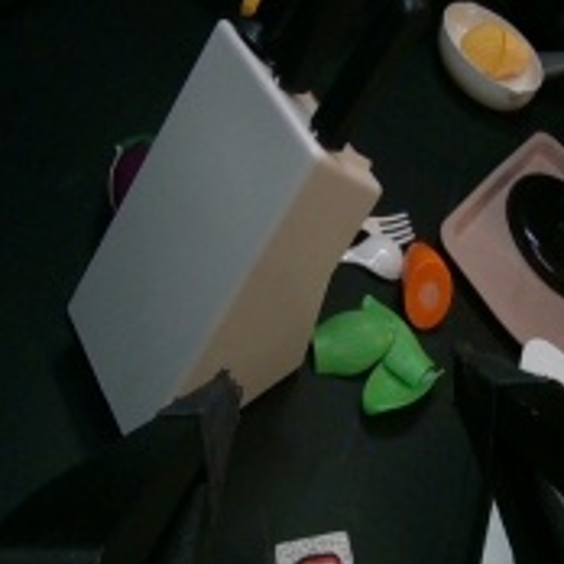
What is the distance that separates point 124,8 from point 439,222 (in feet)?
1.089

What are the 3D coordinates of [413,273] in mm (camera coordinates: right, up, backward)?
(103, 5, -392)

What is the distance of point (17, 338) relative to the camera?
1.071 feet

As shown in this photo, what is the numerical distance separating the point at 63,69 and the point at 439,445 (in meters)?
0.378

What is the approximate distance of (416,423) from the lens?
356 mm

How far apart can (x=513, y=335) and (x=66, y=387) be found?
1.086 feet

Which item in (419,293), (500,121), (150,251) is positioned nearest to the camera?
(150,251)

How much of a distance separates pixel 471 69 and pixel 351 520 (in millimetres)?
401

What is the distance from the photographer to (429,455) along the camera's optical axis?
346 mm

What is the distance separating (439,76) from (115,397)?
1.480ft

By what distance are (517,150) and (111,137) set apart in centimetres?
40.3

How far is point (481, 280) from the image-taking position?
0.426m

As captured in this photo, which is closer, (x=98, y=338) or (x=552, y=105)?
(x=98, y=338)

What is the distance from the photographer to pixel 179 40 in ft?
1.624

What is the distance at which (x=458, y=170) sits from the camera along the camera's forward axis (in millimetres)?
499

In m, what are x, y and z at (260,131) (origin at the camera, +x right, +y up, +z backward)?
(-0.009, 0.051, -0.235)

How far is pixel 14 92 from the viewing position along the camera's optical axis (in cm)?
42.2

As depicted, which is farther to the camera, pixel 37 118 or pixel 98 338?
pixel 37 118

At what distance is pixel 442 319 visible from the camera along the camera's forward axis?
0.400 m

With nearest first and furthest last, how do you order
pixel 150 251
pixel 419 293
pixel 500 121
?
pixel 150 251, pixel 419 293, pixel 500 121

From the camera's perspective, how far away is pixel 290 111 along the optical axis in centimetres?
22.8

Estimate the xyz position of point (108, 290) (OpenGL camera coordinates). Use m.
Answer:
(-0.096, -0.004, -0.295)

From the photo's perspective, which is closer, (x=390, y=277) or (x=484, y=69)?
(x=390, y=277)
